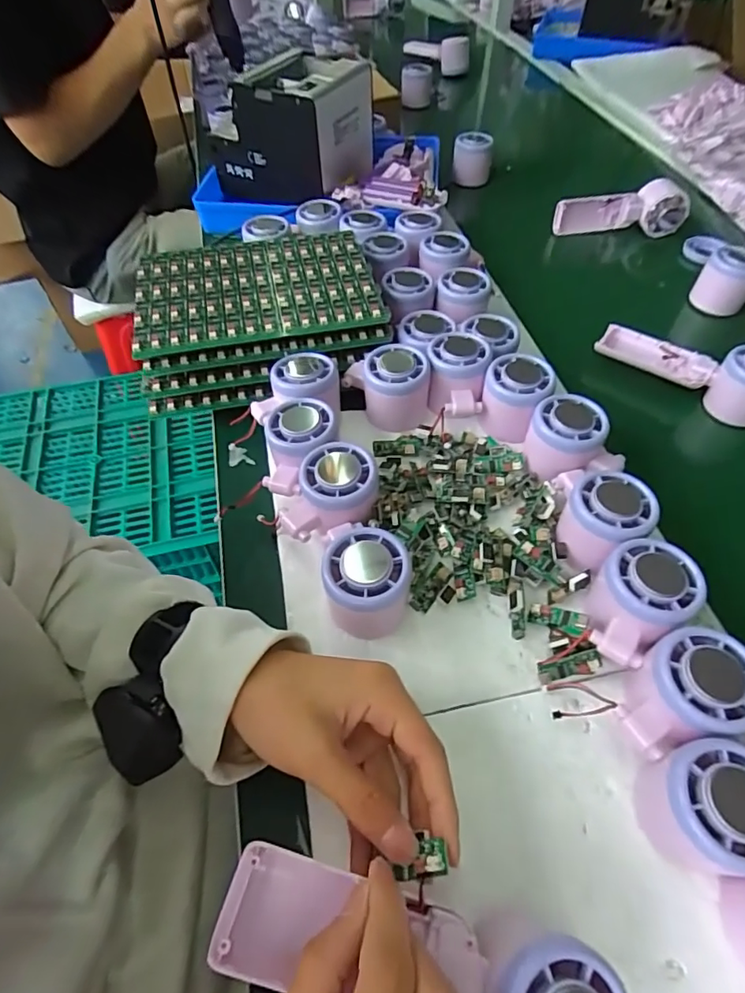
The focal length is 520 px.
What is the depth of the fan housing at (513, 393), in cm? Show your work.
Opposite edges: (518, 353), (518, 443)
Physical size ≈ 7.7 cm
Apparent size = 443 − 353 = 90 px
Distance = focal length × physical size / apparent size = 520 × 7.7 / 90 = 44.5 cm
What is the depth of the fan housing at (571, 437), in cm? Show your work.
Opposite edges: (555, 394), (554, 478)
Physical size ≈ 6.6 cm
Apparent size = √((555 − 554)² + (478 − 394)²) = 84 px
Distance = focal length × physical size / apparent size = 520 × 6.6 / 84 = 40.9 cm
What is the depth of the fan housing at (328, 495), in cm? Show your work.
Opposite edges: (280, 509), (372, 508)
Physical size ≈ 6.8 cm
Apparent size = √((372 − 280)² + (509 − 508)²) = 92 px
Distance = focal length × physical size / apparent size = 520 × 6.8 / 92 = 38.4 cm
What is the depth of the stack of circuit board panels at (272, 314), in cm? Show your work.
Opposite edges: (132, 346), (379, 288)
Physical size ≈ 24.9 cm
Apparent size = √((379 − 132)² + (346 − 288)²) = 254 px
Distance = focal length × physical size / apparent size = 520 × 24.9 / 254 = 51.0 cm
